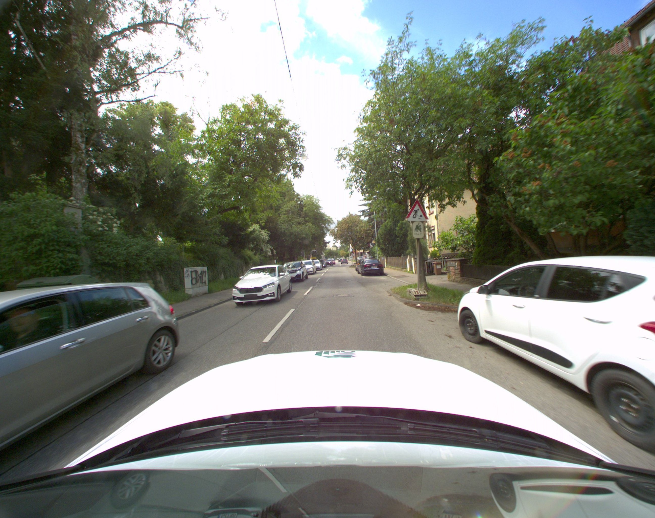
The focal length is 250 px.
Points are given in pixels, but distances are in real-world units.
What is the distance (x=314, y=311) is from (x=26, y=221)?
8789 mm

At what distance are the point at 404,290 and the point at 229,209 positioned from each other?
58.4 ft

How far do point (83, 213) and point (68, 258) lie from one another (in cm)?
231

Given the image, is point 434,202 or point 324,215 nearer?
point 434,202

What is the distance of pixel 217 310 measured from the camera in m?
8.88

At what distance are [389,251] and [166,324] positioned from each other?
26785 millimetres

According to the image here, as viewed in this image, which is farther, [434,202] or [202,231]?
[202,231]

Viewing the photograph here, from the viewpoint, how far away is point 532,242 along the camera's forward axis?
803 cm

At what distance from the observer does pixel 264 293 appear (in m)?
9.08

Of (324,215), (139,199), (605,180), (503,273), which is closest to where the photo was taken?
(503,273)

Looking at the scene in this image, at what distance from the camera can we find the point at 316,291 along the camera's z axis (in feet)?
38.4

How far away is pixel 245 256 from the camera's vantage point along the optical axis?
25.4m

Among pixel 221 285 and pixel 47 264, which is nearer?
pixel 47 264

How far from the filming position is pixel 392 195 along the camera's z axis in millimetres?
8751

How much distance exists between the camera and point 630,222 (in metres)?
4.54

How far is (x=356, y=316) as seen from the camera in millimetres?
6515

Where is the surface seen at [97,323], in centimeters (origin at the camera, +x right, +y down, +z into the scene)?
(-272, 76, 284)

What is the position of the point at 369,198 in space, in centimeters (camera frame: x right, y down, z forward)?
(152, -240, 1010)

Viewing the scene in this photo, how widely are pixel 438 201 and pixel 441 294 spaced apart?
487 cm

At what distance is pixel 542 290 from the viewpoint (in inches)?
115

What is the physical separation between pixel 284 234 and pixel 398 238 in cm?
1997

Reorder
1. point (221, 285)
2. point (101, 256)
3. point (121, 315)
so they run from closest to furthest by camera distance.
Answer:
point (121, 315)
point (101, 256)
point (221, 285)

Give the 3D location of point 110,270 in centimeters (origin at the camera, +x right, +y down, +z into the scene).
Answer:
(-848, 48, 938)
